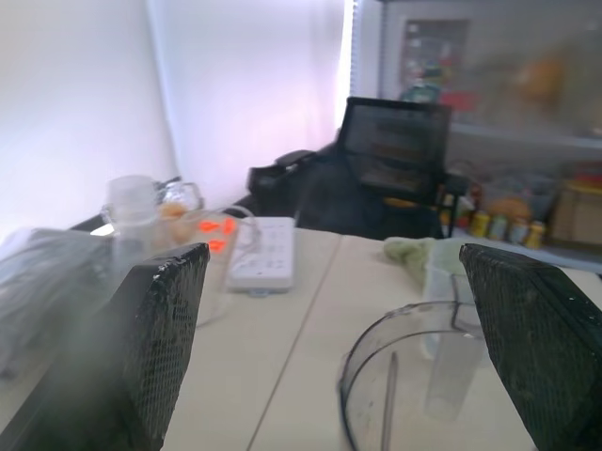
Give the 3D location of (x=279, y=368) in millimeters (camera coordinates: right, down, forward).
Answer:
(-22, 141, 371)

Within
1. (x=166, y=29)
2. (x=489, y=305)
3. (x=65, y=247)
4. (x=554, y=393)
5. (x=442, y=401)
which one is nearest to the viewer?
(x=554, y=393)

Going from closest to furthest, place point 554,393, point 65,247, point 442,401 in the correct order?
point 554,393 < point 442,401 < point 65,247

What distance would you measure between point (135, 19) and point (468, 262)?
3.030 ft

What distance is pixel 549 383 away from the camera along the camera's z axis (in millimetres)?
67

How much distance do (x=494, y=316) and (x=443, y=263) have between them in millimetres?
404

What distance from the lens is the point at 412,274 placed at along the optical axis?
51.3cm

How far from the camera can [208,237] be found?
59.7 cm

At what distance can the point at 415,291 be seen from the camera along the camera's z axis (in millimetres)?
482

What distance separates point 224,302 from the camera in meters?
0.466

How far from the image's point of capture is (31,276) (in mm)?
434

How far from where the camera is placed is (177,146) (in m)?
0.971

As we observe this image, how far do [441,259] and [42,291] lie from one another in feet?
1.578

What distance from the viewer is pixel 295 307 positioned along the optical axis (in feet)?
1.508

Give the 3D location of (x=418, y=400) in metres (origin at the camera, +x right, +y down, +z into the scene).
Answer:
(0.104, 0.155, 0.330)

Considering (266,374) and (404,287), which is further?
(404,287)

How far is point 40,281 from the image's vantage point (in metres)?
0.432

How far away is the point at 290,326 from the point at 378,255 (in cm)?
20.5

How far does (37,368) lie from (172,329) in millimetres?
393

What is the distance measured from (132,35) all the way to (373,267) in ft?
2.344

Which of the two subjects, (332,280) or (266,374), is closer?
(266,374)

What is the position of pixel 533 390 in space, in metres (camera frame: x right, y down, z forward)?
(0.045, 0.031, 0.071)

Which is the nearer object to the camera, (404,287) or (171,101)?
(404,287)
